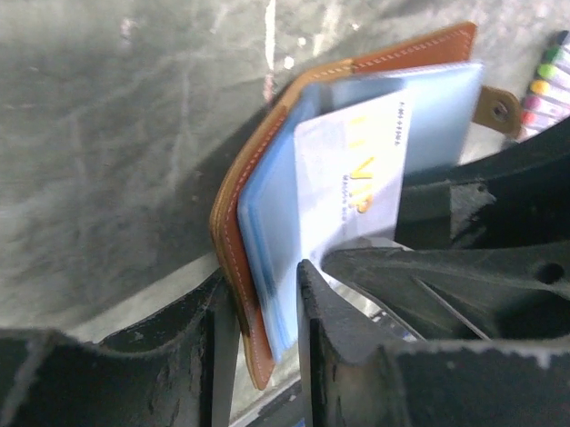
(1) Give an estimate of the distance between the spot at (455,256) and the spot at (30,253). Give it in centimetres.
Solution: About 14.2cm.
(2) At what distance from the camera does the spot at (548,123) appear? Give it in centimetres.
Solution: Roughly 34.7cm.
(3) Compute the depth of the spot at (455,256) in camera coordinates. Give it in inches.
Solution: It's roughly 5.8in from the lens.
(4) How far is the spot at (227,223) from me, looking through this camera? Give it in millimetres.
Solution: 113mm from the camera.
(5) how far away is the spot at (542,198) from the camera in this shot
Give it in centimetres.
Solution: Roughly 16.7cm from the viewpoint.
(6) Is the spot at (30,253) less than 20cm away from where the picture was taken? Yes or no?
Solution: Yes
